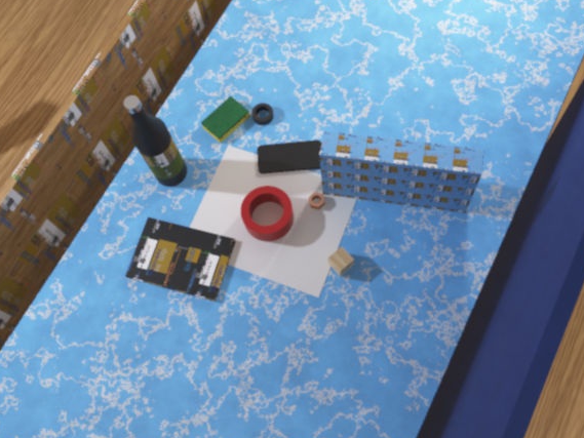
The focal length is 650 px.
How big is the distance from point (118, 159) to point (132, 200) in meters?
0.310

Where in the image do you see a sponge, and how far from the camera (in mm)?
[225,119], 1517 mm

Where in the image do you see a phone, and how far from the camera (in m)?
(288, 157), 1.484 m

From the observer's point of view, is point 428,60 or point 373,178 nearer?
point 373,178

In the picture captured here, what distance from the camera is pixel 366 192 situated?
4.591 ft

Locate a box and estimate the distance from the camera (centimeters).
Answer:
(399, 170), 127.8 centimeters

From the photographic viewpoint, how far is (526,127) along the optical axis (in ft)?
4.834

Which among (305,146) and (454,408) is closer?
(454,408)

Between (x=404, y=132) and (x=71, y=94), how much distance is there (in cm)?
76.6

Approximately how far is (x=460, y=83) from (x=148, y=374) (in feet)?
3.137

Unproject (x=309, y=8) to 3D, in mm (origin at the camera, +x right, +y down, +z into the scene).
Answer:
(44, -531, 1646)

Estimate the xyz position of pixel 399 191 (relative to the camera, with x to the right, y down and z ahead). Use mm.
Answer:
(224, -58, 1365)

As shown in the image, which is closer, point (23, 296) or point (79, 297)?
point (79, 297)

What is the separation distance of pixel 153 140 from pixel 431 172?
55.4 centimetres

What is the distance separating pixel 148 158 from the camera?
1.363m

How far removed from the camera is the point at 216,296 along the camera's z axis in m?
1.382

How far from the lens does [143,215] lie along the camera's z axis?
1469 mm

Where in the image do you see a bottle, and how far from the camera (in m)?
[155, 145], 1.317 m

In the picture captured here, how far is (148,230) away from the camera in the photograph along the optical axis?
56.74 inches

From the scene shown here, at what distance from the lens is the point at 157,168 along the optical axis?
4.609ft

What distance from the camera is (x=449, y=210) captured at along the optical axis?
1.412 metres
